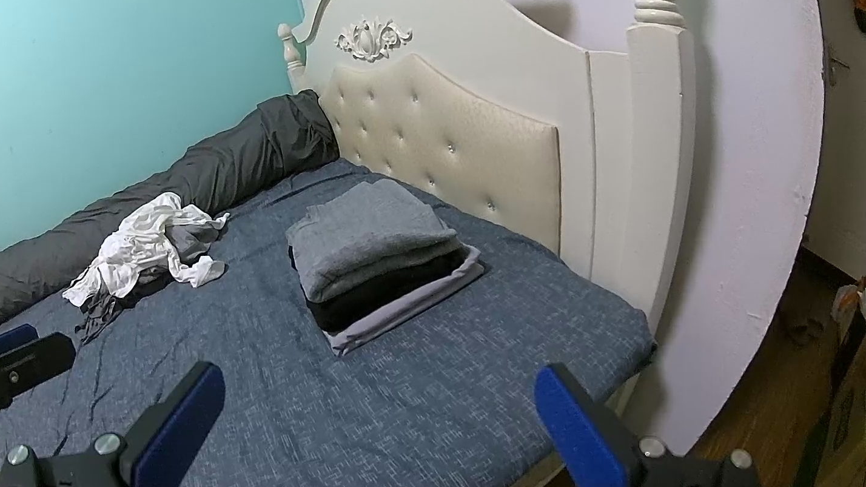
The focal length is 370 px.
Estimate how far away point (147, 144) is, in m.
1.248
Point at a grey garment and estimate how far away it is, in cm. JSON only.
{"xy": [429, 293], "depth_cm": 54.3}
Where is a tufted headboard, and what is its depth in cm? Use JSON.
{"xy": [561, 142], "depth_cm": 48.3}
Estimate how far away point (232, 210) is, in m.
1.202
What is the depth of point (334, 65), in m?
1.020
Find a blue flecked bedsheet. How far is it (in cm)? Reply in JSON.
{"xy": [332, 465], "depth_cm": 37.2}
